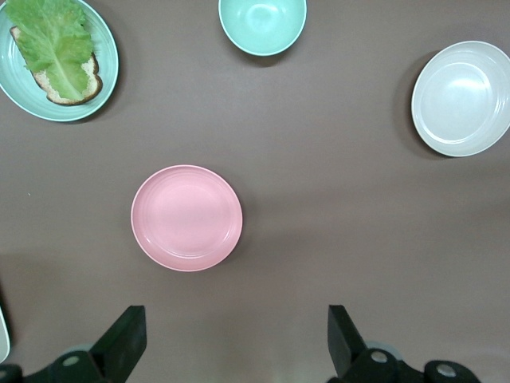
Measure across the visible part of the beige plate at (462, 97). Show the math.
True size ≈ 19.5 cm
Opposite edges: (460, 42), (460, 156)
Apparent size = 156 - 42 = 114 px
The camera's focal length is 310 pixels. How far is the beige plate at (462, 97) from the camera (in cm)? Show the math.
Distance = focal length × true size / apparent size = 310 × 19.5 / 114 = 53.0 cm
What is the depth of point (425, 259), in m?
0.618
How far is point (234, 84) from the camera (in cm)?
53.5
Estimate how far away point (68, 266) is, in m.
0.581
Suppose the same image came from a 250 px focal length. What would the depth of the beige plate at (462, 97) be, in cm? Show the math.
Distance = focal length × true size / apparent size = 250 × 19.5 / 114 = 42.8 cm
